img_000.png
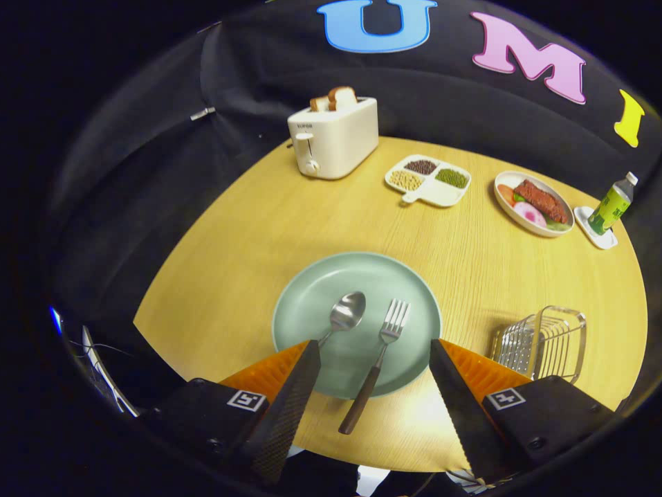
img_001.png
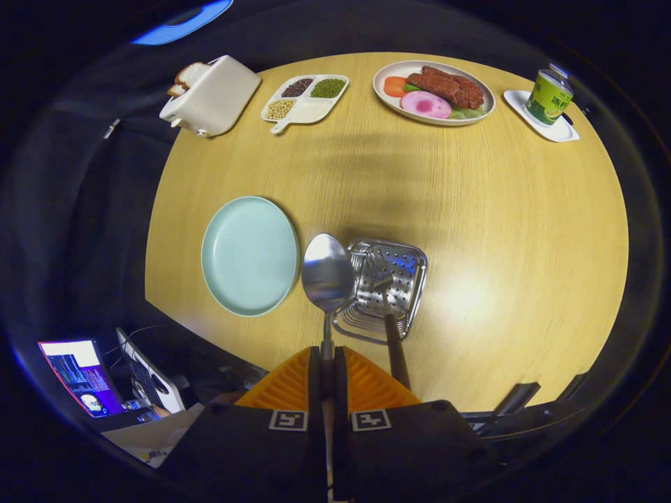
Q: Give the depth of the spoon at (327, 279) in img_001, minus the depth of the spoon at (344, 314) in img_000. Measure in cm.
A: -11.5
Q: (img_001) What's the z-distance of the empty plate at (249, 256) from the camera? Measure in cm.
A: 35.3
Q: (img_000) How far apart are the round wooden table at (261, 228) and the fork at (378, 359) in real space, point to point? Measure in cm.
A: 31.3
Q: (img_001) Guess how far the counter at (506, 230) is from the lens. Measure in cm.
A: 23.9
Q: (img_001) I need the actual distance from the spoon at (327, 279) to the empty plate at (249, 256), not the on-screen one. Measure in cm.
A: 24.7
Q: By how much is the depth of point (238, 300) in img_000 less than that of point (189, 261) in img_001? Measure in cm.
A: 10.7
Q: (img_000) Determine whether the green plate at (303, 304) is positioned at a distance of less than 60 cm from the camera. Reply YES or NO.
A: YES
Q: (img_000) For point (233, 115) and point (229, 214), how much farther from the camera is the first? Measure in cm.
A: 23.6
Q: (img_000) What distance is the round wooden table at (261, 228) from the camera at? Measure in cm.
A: 40.2
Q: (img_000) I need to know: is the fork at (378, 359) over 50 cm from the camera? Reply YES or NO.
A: NO
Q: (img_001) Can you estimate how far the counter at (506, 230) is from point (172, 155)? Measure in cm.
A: 80.9
